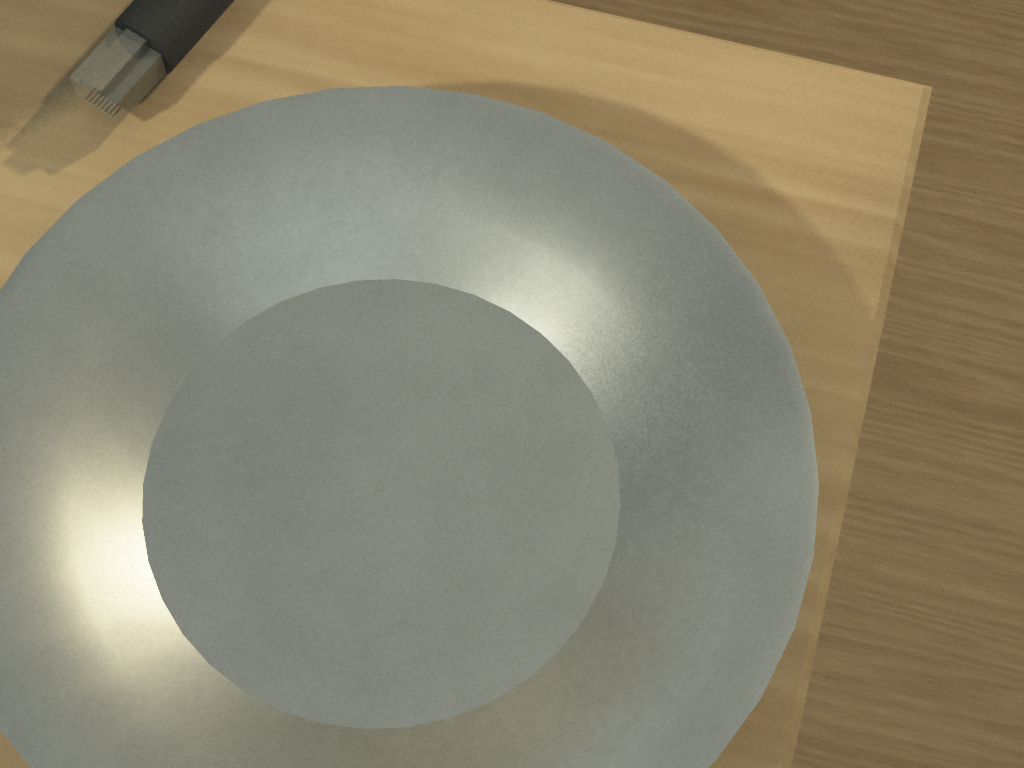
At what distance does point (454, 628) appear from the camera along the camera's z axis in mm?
360

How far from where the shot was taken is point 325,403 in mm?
377

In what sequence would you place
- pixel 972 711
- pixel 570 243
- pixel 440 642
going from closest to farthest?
pixel 440 642
pixel 570 243
pixel 972 711

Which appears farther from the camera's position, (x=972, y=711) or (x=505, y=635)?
(x=972, y=711)

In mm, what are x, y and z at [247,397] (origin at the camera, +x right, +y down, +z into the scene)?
(-50, 3, 378)

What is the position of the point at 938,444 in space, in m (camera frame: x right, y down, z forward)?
(0.259, 0.037, 1.214)

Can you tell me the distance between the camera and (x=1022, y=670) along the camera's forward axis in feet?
3.802

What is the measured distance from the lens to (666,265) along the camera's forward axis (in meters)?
0.377

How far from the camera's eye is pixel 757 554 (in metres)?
0.354

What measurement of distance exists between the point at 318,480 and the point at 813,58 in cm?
100.6

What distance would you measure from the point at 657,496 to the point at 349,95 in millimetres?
98

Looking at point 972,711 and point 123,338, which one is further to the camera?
point 972,711

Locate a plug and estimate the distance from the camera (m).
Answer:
[142, 51], 0.399 m

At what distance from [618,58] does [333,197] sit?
0.070 meters

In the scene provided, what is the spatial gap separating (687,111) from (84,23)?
12.6cm

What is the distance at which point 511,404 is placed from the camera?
0.378m

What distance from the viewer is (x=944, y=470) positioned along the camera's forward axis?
1.207m

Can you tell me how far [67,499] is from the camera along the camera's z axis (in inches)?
14.27
